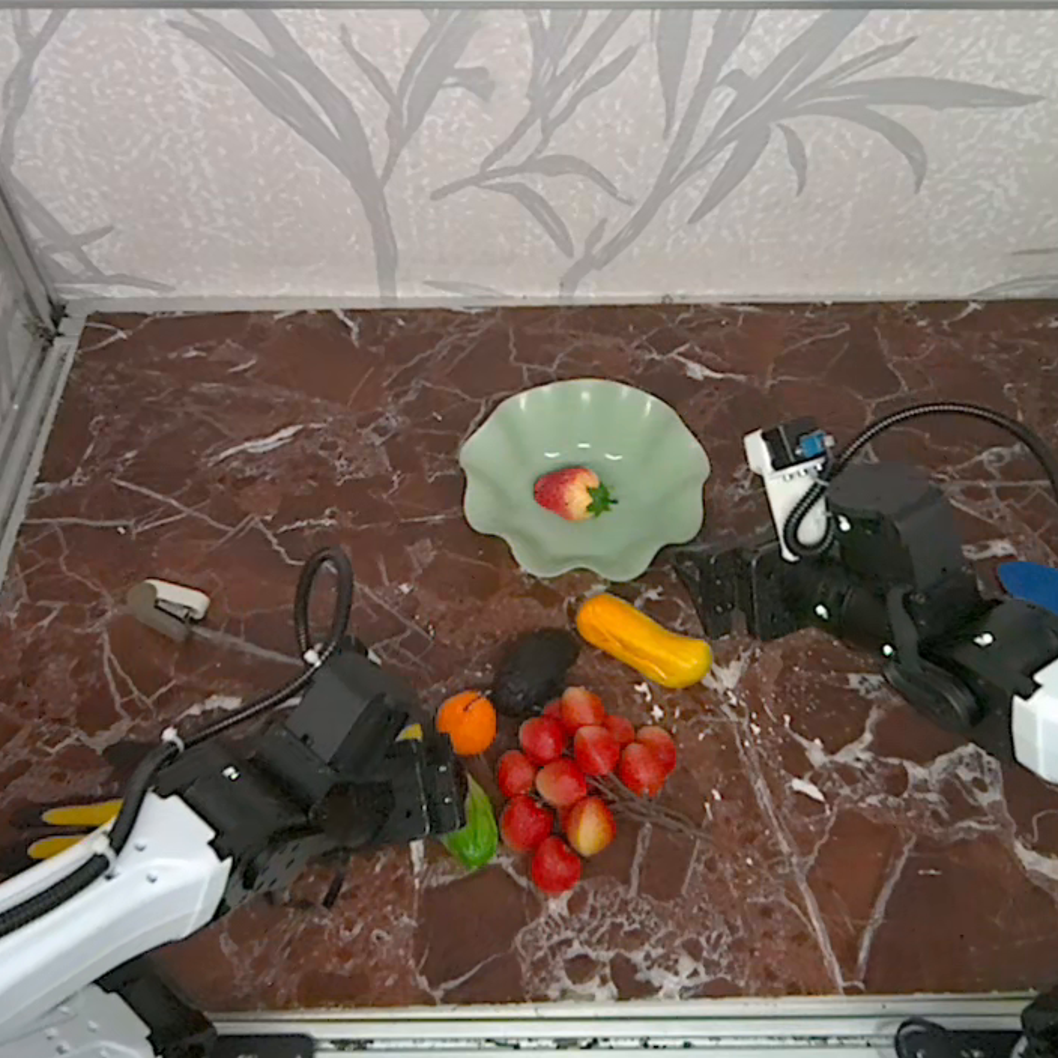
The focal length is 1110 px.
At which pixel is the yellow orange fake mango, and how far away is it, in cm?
(677, 662), 92.4 cm
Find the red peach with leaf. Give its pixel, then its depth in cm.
(576, 495), 102.9 cm
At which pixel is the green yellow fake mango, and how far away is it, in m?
(471, 843), 0.829 m
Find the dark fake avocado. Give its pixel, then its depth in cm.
(532, 668), 91.5 cm
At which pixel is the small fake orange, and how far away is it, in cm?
(468, 717), 90.0 cm
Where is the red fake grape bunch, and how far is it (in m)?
(568, 767), 0.839 m
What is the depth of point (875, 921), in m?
0.83
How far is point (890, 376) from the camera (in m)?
1.18
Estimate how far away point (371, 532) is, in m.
1.05
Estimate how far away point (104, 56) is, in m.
1.04
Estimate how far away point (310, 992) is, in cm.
80.2
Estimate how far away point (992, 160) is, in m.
1.15
